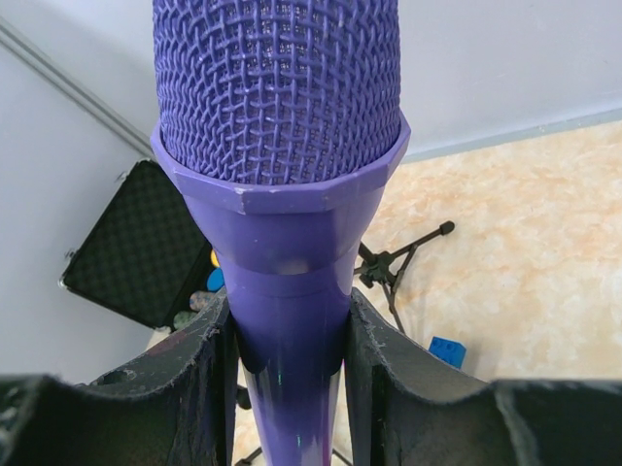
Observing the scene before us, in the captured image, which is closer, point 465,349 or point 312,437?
point 312,437

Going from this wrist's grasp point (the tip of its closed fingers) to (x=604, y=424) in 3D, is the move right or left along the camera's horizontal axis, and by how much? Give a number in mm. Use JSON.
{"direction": "right", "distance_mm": 28}

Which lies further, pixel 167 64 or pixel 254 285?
pixel 254 285

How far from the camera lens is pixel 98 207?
872mm

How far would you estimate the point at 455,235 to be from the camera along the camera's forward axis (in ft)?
1.88

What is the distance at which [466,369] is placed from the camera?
46.7 cm

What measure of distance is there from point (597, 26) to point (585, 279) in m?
0.29

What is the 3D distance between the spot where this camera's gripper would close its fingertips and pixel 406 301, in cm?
43.9

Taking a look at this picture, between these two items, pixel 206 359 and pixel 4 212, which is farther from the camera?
pixel 4 212

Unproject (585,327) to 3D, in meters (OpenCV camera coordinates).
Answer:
(0.276, 0.095, 0.420)

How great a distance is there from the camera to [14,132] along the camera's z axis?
0.77m

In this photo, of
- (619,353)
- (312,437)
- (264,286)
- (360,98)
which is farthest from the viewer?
(619,353)

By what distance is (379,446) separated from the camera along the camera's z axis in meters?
0.07

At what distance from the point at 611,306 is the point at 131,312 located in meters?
0.74

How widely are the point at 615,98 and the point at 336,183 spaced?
0.64 metres

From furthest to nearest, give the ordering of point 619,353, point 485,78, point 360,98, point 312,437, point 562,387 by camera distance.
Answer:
point 485,78 > point 619,353 > point 312,437 > point 360,98 > point 562,387

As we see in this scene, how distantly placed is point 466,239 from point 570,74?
0.810 ft

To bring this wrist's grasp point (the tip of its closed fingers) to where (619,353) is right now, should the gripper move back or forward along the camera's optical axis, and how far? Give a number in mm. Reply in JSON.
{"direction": "forward", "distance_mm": 243}

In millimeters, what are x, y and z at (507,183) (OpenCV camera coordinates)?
(267, -68, 571)

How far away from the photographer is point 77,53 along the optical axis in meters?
0.77

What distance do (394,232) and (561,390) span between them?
61.9 cm

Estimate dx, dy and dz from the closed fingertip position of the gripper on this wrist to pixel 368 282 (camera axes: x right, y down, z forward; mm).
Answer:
(81, 43, 402)

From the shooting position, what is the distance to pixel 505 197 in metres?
0.56

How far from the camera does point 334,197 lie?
7.4 centimetres

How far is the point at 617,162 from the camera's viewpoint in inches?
19.50

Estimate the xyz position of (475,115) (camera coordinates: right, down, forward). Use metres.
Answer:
(0.248, -0.178, 0.634)

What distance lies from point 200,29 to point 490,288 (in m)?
0.51
